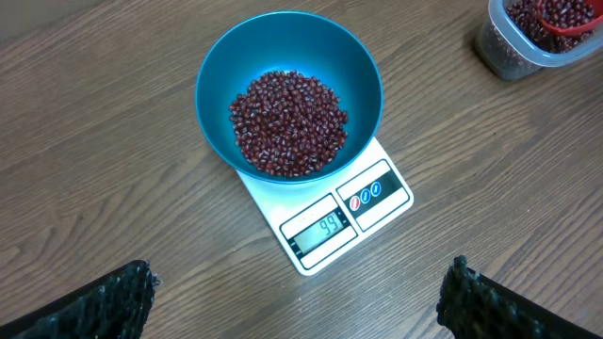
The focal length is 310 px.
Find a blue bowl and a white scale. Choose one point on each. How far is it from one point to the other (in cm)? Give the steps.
Blue bowl: pixel (285, 41), depth: about 31.9 cm
White scale: pixel (325, 213), depth: about 32.9 cm
Difference across the image: about 18.5 cm
Depth difference = 32.9 - 31.9 = 1.0 cm
Straight-line distance = sqrt(difference across the image^2 + depth difference^2) = sqrt(18.5^2 + 1.0^2) = 18.5 cm
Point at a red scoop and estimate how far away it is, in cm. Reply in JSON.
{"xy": [575, 31], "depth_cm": 36.9}
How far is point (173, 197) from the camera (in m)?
0.346
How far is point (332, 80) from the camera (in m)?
0.337
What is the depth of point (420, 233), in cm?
34.8
